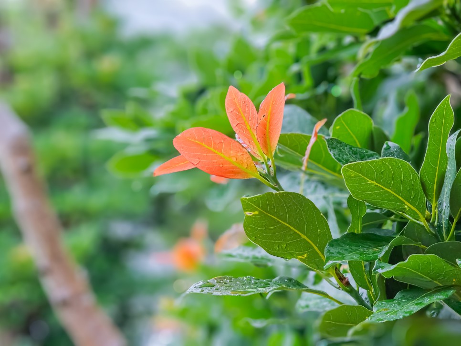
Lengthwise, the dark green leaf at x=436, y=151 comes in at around 3.1 inches.
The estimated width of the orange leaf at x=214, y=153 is 1.1 inches.
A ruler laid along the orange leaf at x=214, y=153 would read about 2.4 inches.
